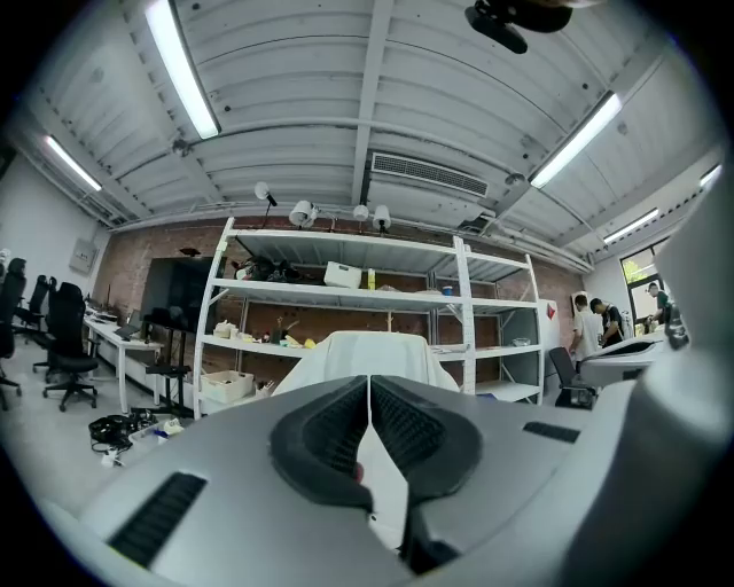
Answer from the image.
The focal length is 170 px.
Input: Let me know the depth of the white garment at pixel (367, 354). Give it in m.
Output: 0.39 metres.
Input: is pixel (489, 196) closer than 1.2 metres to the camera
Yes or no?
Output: No.
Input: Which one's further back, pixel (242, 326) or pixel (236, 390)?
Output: Pixel (242, 326).
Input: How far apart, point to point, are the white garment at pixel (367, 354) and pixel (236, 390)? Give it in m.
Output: 1.15 metres.
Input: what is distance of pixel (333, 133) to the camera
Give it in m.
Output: 1.25 metres.
